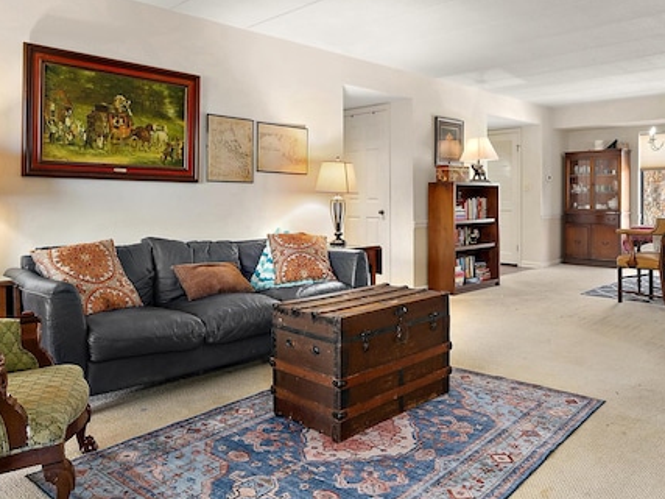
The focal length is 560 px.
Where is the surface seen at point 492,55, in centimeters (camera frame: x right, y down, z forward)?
(156, -188, 531)

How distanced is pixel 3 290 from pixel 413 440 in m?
2.22

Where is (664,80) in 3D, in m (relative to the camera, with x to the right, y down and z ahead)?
(3.92, -1.99, 6.36)

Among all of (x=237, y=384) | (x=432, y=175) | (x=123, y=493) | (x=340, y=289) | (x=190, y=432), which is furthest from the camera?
(x=432, y=175)

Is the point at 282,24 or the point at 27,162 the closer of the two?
the point at 27,162

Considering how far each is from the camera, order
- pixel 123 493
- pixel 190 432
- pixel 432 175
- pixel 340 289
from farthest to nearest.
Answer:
1. pixel 432 175
2. pixel 340 289
3. pixel 190 432
4. pixel 123 493

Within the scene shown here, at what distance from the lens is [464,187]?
6.81m

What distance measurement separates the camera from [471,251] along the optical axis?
23.1 feet

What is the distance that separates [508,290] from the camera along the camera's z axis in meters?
6.45

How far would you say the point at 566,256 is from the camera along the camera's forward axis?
8.87 metres

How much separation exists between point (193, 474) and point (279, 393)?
637 mm

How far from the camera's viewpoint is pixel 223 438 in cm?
258

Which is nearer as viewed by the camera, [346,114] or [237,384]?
[237,384]

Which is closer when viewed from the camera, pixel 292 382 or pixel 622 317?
pixel 292 382

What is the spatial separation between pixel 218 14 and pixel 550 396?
3476 mm

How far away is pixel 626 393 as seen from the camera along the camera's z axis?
3.05 metres

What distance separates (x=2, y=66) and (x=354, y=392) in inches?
113

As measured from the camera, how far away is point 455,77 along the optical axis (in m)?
6.23

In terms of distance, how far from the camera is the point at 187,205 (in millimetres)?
4316

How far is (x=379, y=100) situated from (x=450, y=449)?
462cm

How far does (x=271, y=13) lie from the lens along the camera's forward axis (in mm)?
4177

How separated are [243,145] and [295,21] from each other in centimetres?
106

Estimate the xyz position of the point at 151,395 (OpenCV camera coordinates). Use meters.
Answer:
(-0.98, 0.79, 3.20)
